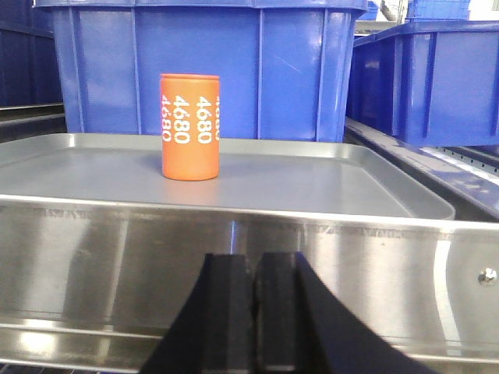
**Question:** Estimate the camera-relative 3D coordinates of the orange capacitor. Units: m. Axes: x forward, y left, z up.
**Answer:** 0.283, 0.043, 0.058

